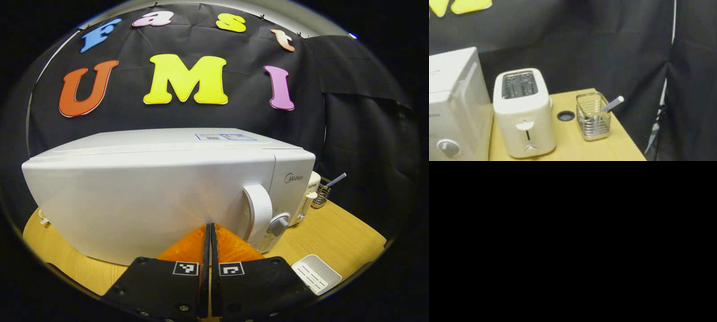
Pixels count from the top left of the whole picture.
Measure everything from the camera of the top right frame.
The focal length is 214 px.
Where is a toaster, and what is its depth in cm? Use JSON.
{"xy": [525, 112], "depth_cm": 44.2}
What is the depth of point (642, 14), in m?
0.763
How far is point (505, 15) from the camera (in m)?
0.725
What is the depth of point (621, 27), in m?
0.801
